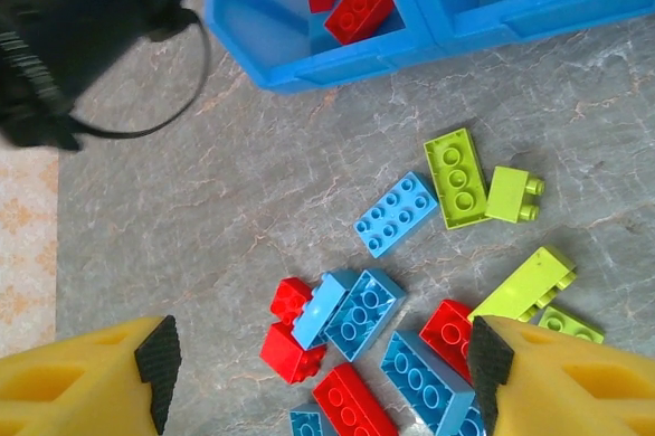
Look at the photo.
Vertical direction from the tool axis to the light blue brick at (439, 395) in wrist view = Down
remaining gripper advance to the light blue brick at (439, 395) = 109 mm
axial distance tip to the yellow-green lego at (546, 274) = 126 mm
fingertip-to-light blue brick at (439, 395) lateral offset = Right by 72 mm
side shift to align with the yellow-green lego at (546, 274) = Right by 126 mm
